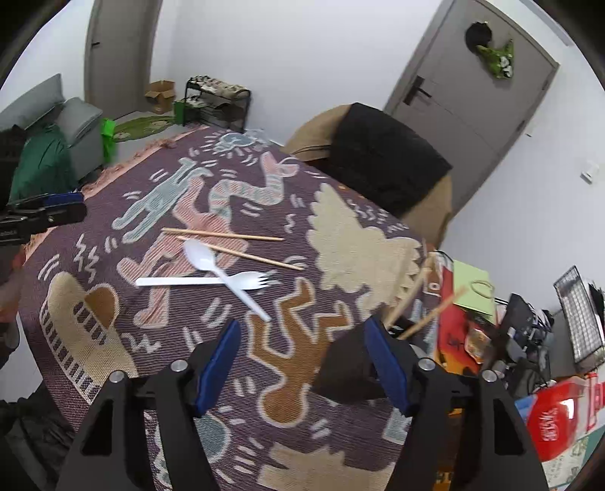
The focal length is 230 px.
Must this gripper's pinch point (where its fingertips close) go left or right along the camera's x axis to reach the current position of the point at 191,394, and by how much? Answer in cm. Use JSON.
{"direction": "left", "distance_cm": 3.8}

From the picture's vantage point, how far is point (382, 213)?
515 mm

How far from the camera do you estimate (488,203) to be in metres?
1.102

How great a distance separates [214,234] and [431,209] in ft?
1.662

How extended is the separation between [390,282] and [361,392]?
24.3 cm

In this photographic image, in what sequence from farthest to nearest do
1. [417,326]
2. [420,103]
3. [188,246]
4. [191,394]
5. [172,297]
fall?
[420,103]
[188,246]
[172,297]
[417,326]
[191,394]

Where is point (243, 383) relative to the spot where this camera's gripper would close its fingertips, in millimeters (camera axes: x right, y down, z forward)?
(-68, 106, 103)

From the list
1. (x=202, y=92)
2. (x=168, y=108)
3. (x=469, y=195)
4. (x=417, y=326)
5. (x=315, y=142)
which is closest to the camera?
(x=417, y=326)

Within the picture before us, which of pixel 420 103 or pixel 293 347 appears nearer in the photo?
pixel 293 347

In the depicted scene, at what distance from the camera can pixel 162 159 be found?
1.307ft

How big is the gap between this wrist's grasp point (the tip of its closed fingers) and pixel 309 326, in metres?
0.179

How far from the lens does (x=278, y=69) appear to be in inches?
51.89

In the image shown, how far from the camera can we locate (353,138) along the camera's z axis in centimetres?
53.6

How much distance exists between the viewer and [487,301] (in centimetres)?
41.5

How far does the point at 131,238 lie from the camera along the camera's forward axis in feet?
0.928

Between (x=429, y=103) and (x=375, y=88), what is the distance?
1.243ft

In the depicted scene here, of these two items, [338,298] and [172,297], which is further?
[338,298]

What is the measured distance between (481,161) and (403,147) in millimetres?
1251

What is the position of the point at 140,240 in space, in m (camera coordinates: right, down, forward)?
(-0.243, -0.029, 0.287)

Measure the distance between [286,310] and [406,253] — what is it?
0.959 feet

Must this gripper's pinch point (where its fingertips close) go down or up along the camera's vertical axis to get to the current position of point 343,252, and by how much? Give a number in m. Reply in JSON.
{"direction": "up", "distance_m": 0.048}

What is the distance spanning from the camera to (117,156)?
1.310m

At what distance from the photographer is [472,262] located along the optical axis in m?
1.052

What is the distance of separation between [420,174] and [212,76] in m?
2.064

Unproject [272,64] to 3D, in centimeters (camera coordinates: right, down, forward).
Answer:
(-22.3, -148.6, 129.2)

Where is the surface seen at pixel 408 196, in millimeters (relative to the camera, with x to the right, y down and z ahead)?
(267, -156, 524)

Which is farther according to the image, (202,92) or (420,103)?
(202,92)
